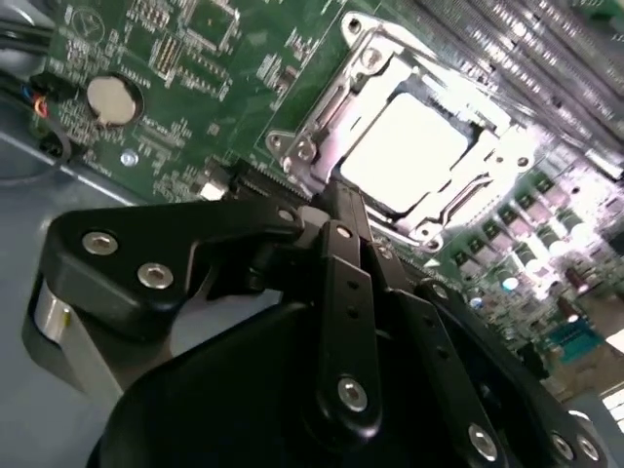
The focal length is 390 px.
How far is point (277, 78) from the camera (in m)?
0.157
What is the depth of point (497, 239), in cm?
18.7
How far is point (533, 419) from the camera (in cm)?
8.3
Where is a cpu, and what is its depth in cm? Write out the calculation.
Location: (405, 146)
Edges: (373, 197), (439, 115)
Size in pixels = √((439 − 373)² + (197 − 115)²) = 105 px
True size ≈ 4.4 cm
Depth = focal length × true size / size in pixels = 390 × 4.4 / 105 = 16.3 cm
